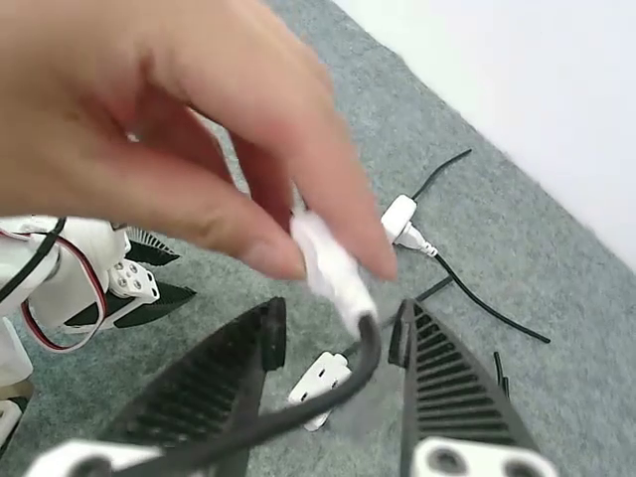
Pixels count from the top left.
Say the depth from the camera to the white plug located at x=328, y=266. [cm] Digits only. 11.8
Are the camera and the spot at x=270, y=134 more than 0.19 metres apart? no
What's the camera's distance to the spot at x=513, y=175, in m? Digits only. 0.504
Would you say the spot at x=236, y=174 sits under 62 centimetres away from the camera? yes
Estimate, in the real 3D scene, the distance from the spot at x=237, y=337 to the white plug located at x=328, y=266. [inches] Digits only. 1.2
